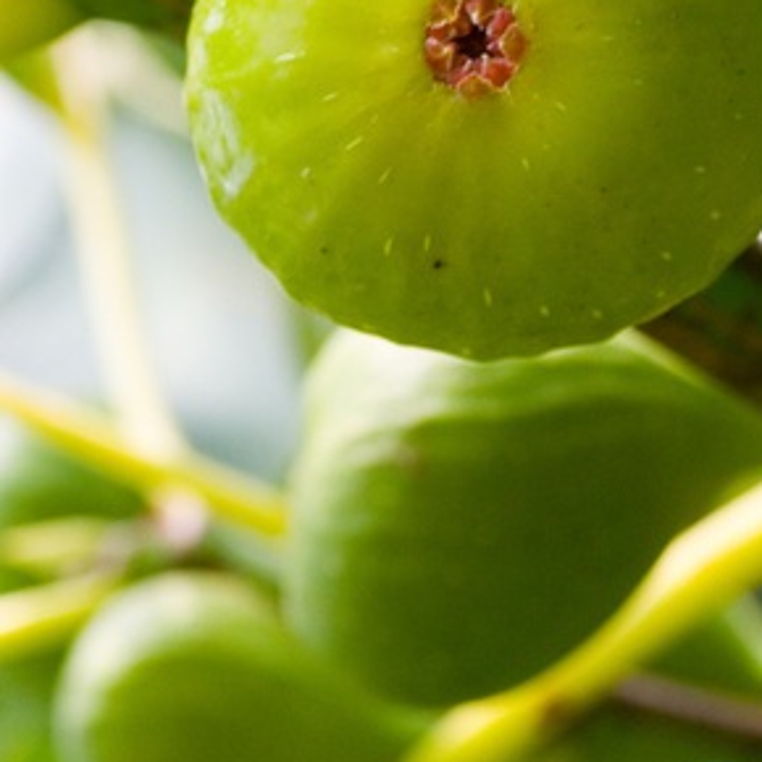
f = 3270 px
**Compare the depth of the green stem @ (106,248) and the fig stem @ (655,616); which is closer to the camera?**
fig stem

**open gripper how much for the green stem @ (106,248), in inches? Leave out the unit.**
0.2

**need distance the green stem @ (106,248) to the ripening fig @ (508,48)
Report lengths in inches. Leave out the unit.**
6.8

